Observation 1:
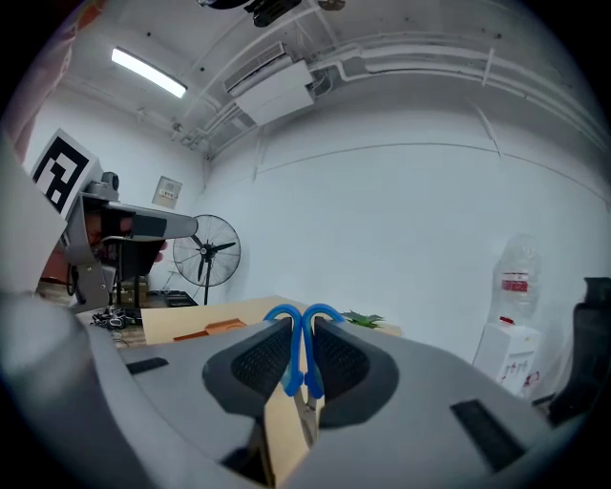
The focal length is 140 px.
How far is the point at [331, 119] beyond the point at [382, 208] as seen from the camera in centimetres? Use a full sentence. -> From the camera, the point at [331, 119] is more distant than the point at [382, 208] by 35.9 centimeters.
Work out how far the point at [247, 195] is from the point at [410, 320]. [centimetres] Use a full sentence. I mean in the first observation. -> A straight line from the point at [247, 195] to the point at [410, 320] would be 202.6 centimeters long.
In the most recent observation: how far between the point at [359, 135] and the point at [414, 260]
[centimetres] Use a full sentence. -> The direct distance between the point at [359, 135] and the point at [414, 260] works out to 118.5 centimeters.
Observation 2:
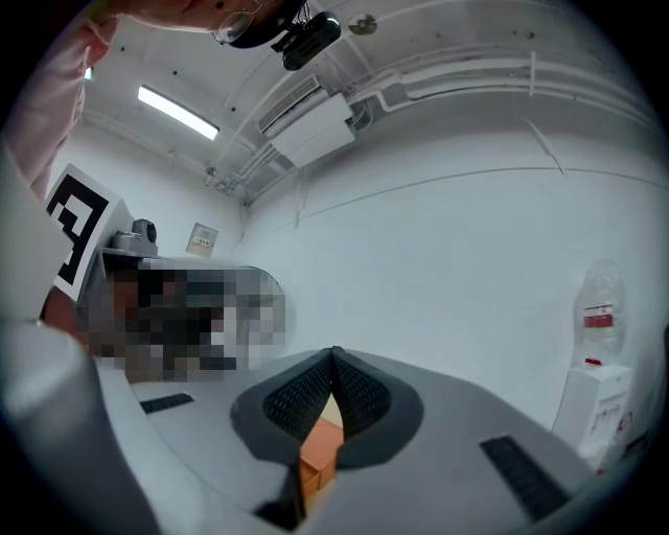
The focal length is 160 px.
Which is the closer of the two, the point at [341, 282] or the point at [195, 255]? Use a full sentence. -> Of the point at [341, 282] and the point at [195, 255], the one in front from the camera's view is the point at [341, 282].
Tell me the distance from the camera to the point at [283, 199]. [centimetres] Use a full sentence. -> From the viewpoint of this photo, the point at [283, 199] is 224.3 centimeters away.
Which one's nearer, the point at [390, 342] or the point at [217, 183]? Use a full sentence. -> Of the point at [390, 342] and the point at [217, 183], the one in front from the camera's view is the point at [390, 342].
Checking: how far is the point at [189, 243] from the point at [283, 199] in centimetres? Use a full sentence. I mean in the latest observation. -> Measured point to point, the point at [189, 243] and the point at [283, 199] are 174.7 centimeters apart.
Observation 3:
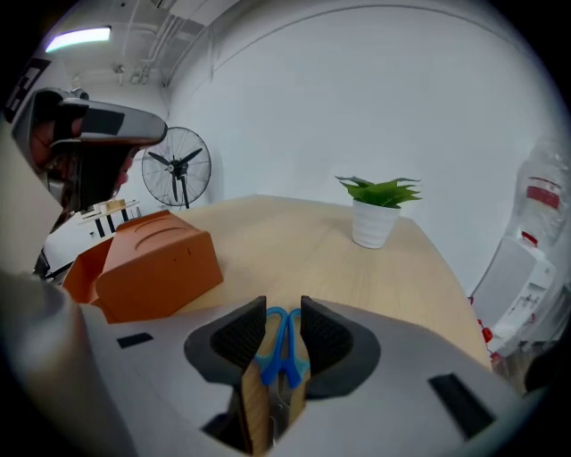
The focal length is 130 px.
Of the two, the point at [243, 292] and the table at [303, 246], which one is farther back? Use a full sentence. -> Between the table at [303, 246] and the point at [243, 292], the one that lies farther from the camera is the table at [303, 246].
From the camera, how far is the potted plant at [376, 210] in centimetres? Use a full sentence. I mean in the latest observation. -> The camera sees the potted plant at [376, 210] at a depth of 22.7 centimeters.
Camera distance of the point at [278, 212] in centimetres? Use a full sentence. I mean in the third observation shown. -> The distance between the lens and the point at [278, 212] is 51.5 centimeters.
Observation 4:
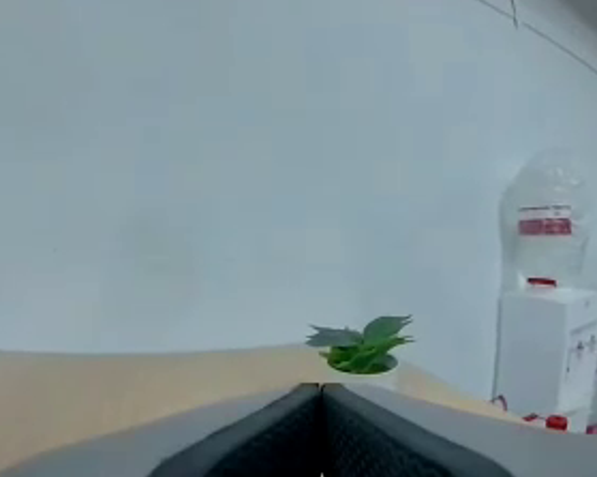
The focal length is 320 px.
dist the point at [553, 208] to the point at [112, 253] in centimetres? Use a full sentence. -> The actual distance between the point at [553, 208] and the point at [112, 253] is close to 134.5 centimeters.
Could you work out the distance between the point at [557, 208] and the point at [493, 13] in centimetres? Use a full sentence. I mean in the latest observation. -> A straight line from the point at [557, 208] to the point at [493, 13] would be 97.7 centimeters long.
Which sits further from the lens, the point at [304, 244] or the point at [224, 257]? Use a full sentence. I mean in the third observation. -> Between the point at [304, 244] and the point at [224, 257], the one that lies farther from the camera is the point at [304, 244].
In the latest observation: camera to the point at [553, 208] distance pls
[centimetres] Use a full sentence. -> The z-distance from the camera to the point at [553, 208] is 92.7 centimeters.
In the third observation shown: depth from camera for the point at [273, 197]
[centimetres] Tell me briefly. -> The point at [273, 197] sits 84.0 centimeters from the camera.
